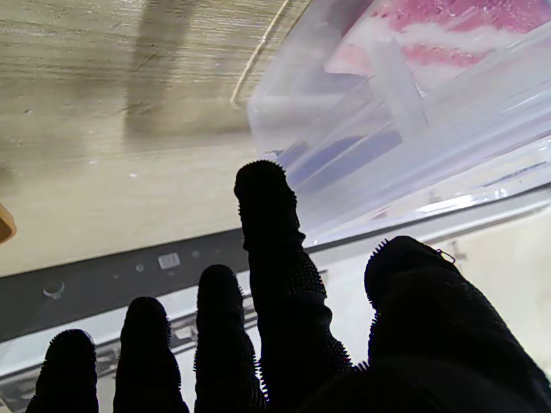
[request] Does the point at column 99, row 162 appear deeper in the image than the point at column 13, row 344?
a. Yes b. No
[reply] b.
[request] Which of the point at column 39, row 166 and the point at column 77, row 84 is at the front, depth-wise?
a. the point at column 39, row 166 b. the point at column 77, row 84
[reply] b.
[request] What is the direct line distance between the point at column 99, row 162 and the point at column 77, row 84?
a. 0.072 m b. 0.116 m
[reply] a.
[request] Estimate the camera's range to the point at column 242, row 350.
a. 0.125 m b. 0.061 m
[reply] a.
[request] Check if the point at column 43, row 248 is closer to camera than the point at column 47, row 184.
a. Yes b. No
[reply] b.
